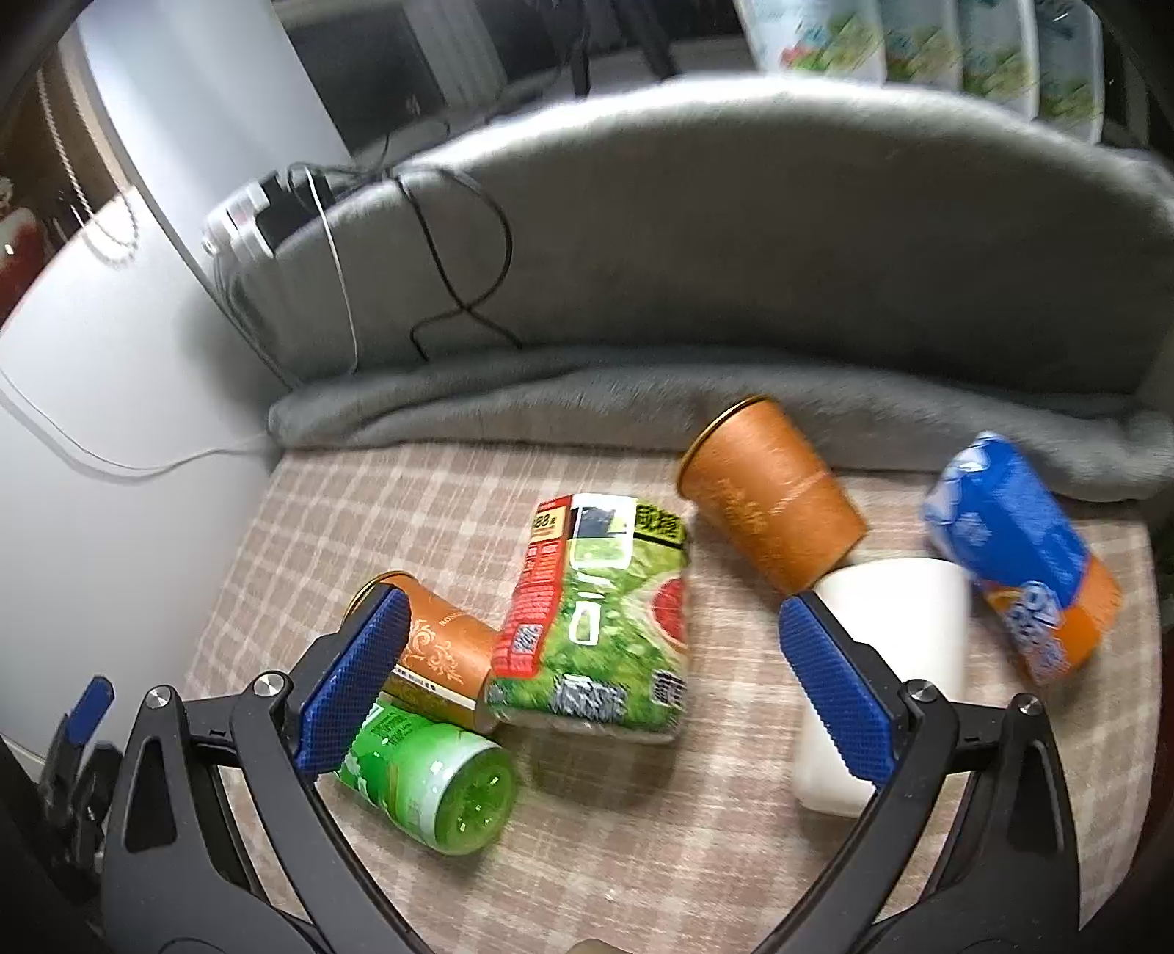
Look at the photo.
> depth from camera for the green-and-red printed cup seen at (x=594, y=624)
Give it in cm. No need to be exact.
About 15 centimetres.
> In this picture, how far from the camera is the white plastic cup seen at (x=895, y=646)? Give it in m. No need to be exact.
Roughly 0.12 metres.
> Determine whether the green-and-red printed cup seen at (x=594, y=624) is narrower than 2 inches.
no
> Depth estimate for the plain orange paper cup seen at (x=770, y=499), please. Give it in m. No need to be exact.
The plain orange paper cup seen at (x=770, y=499) sits about 0.18 metres away.
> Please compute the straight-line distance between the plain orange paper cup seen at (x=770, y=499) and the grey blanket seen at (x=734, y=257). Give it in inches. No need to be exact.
Straight line: 5 inches.
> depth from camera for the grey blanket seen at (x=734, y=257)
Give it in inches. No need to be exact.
I'd say 8 inches.
